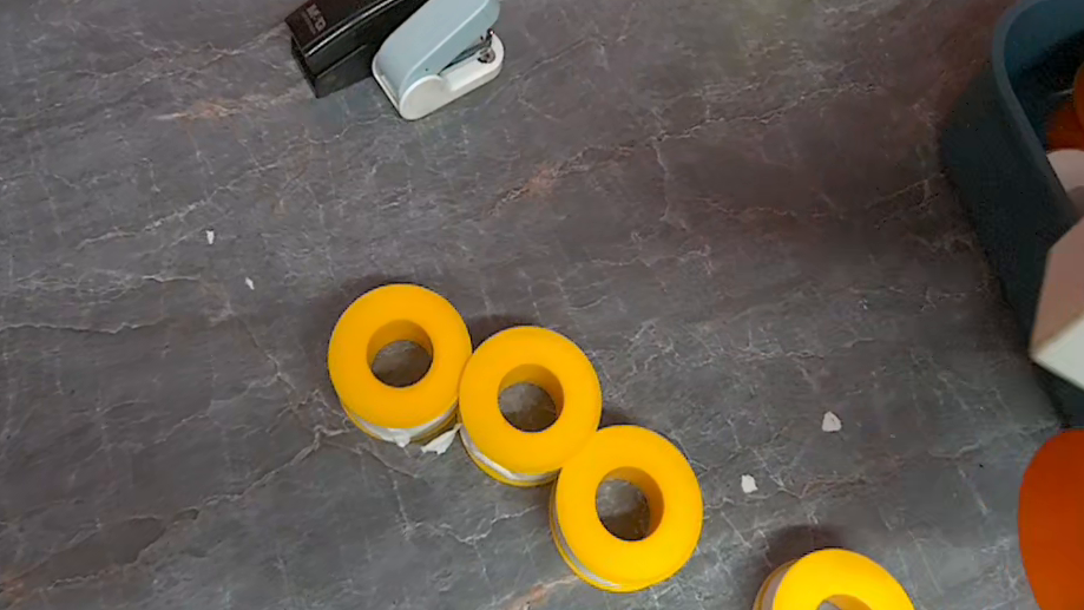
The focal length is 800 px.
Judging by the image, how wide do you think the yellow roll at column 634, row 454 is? About 6.1 cm
